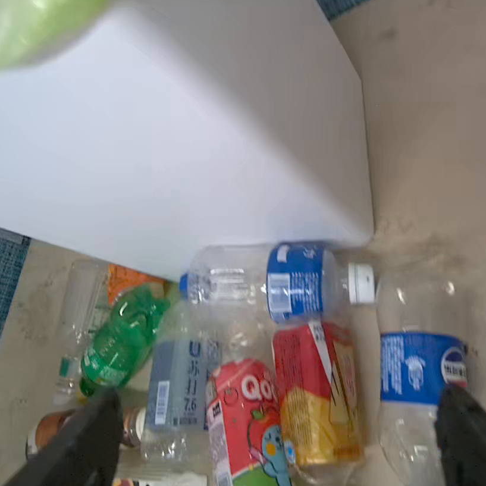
Input: Across the image, toward the green bottle, which way does the blue label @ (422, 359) need to go? Left or right?
Output: left
Input: depth check: moving the blue label to the green bottle, does it go closer to the camera or farther from it?
Output: farther
Input: Would a finger opening of 70 mm be wide enough for the blue label? Write 1 for yes and 0 for no.
Output: 1
